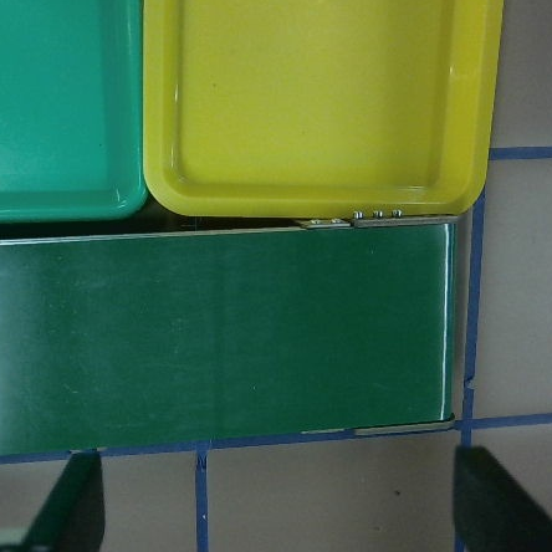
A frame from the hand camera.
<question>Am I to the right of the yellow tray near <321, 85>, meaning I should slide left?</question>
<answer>No</answer>
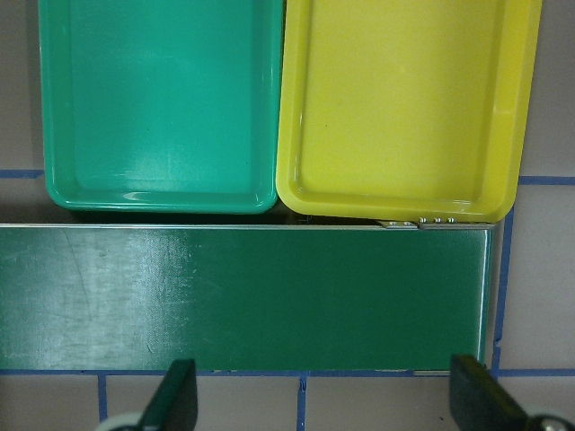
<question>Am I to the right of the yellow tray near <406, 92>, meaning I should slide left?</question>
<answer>No</answer>
